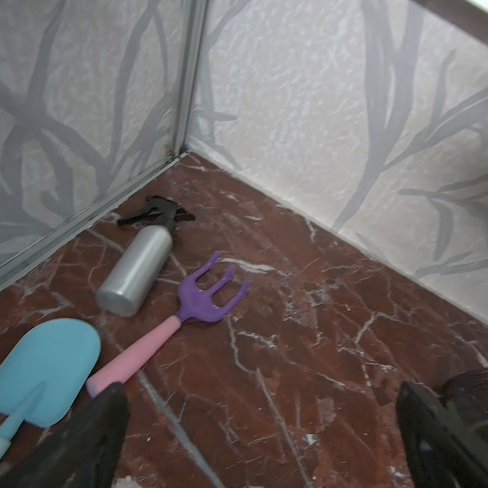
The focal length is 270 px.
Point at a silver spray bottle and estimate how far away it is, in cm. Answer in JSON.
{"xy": [123, 292], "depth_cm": 29.6}
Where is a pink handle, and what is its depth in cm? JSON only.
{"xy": [125, 364], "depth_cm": 27.3}
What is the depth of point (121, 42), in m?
0.37
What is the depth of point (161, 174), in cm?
49.6
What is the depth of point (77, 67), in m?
0.33
